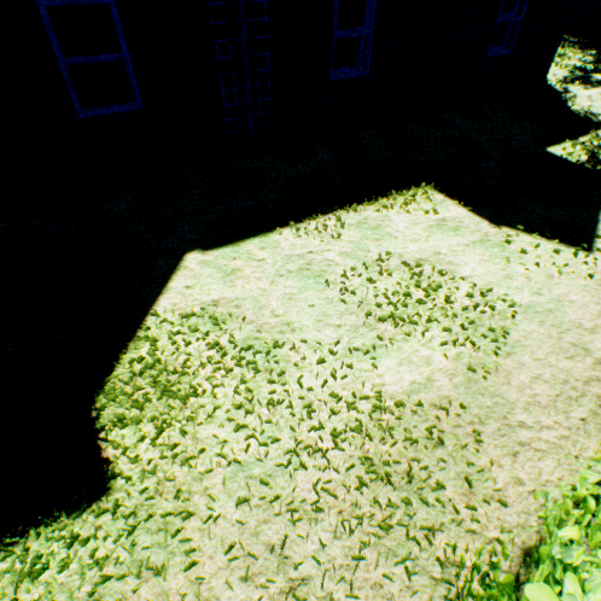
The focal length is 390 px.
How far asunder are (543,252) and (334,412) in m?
4.31

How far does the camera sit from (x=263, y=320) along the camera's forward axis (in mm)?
4723

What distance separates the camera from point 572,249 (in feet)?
19.1

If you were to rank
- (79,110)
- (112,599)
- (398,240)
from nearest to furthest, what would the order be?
(112,599)
(398,240)
(79,110)

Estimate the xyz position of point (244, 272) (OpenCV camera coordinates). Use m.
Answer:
(-0.77, -0.39, 5.36)

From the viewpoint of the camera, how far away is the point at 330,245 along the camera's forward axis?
5.83 meters

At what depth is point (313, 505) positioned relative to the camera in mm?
3219

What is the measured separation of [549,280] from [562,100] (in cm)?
812

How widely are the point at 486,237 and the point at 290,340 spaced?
3.76 meters

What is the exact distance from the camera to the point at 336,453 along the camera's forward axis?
354cm

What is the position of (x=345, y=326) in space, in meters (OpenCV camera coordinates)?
(0.55, 0.32, 4.66)

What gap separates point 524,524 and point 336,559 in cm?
157

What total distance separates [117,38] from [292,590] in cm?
761

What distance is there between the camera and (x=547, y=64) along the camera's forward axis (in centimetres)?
1159

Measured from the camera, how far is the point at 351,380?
161 inches

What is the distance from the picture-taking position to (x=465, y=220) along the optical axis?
21.0 ft

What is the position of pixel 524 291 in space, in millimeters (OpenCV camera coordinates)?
(3035, -119, 5131)

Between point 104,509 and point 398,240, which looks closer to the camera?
point 104,509

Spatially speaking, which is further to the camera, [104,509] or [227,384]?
[227,384]

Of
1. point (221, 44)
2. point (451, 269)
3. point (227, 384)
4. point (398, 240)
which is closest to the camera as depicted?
point (227, 384)

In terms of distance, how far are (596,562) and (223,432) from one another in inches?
116

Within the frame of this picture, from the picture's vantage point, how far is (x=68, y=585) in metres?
2.86
